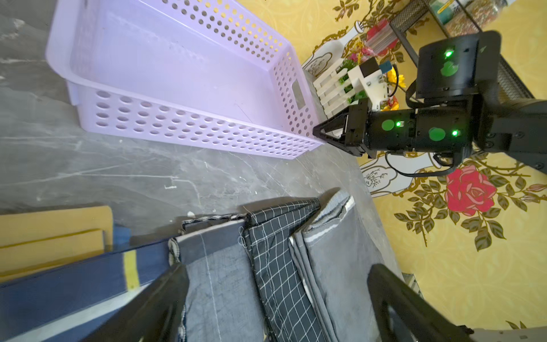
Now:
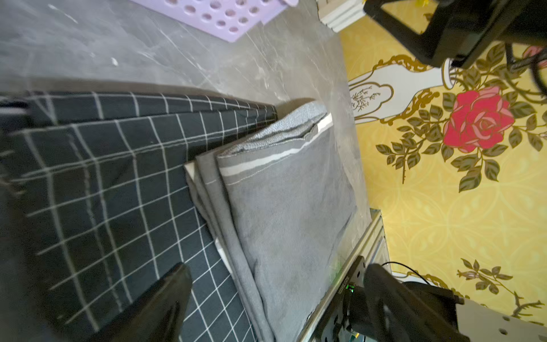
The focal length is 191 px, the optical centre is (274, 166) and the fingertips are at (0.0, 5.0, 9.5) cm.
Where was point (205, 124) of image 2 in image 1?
[294, 216]
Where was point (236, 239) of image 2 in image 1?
[314, 279]
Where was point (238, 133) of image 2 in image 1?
[305, 218]
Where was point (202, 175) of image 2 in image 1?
[297, 242]
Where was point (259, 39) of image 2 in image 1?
[304, 161]
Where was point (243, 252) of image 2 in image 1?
[318, 287]
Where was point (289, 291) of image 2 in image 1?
[347, 322]
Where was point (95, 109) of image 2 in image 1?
[264, 216]
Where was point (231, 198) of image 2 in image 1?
[310, 254]
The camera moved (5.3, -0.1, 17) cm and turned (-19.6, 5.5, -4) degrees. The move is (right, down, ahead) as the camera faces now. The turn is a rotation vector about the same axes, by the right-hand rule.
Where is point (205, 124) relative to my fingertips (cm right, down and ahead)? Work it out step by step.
Match in image 1: (294, 216)
Lens distortion: small
With the camera's turn undone = (294, 216) rotated by (19.6, -5.5, 4) degrees = (274, 150)
Disparity in x = 274 - 205 = 69 px
Pixels from centre = 274 - 274 = 0 px
Depth = (focal length * move right - pixels from centre * move ahead) / disparity = (191 * 5.3 - 0 * 17) / 69 = (1012.3 - 0) / 69 = 1012.3 / 69 = 14.7 cm
Right of the camera: about -5.3 cm
Down from the camera: about -3.0 cm
From the fingertips = (right, down, depth) - fingertips = (-5.3, -3.0, 14.7) - (0.0, 5.0, 9.5) = (-5.3, -8.0, 5.2) cm
Would closing now pinch that exact spot? no
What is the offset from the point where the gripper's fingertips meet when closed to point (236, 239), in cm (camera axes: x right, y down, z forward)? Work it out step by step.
Match in image 1: (314, 279)
Lens distortion: small
With the camera's turn undone = (314, 279) rotated by (19.6, -5.5, 4) degrees = (287, 204)
Disparity in x = 287 - 236 = 51 px
Pixels from centre = 287 - 274 = 13 px
Depth = (focal length * move right - pixels from centre * move ahead) / disparity = (191 * 5.3 - 13 * 17) / 51 = (1012.3 - 221) / 51 = 791.3 / 51 = 15.5 cm
Right of the camera: about -3.1 cm
Down from the camera: about 5.6 cm
From the fingertips = (right, down, depth) - fingertips = (-3.1, 5.6, 15.5) - (0.0, 5.0, 9.5) = (-3.1, 0.6, 6.0) cm
Would closing now pinch that exact spot? no
